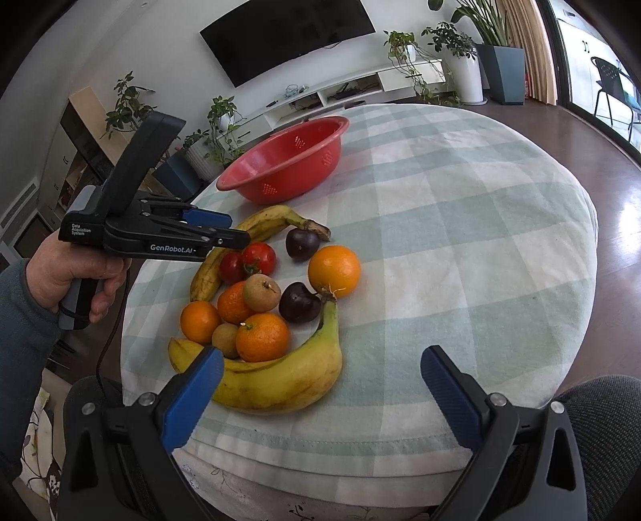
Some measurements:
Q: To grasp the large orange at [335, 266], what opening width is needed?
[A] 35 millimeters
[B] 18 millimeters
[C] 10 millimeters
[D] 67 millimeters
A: [A]
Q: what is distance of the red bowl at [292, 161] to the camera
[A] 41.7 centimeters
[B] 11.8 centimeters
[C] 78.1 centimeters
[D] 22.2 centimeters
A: [D]
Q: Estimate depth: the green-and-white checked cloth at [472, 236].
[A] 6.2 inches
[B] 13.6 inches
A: [A]
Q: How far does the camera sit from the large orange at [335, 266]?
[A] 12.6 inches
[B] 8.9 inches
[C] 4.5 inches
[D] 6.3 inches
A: [D]
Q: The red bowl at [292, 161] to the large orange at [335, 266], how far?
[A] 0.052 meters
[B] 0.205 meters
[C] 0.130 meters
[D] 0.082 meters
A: [C]
